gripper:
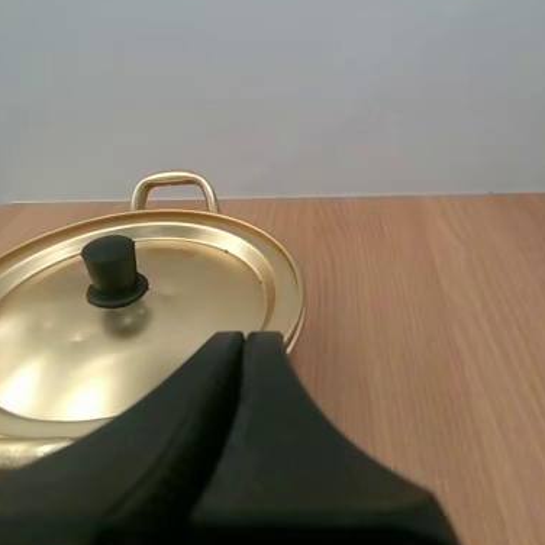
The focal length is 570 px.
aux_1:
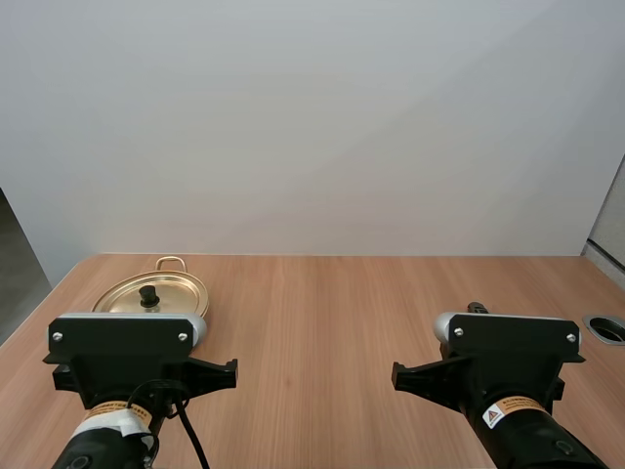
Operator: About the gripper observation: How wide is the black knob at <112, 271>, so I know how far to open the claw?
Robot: 0.020 metres
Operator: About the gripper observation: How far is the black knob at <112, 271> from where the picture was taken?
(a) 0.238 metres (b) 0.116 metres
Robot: (a)
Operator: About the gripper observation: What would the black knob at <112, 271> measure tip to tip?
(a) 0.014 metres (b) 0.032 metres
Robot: (b)
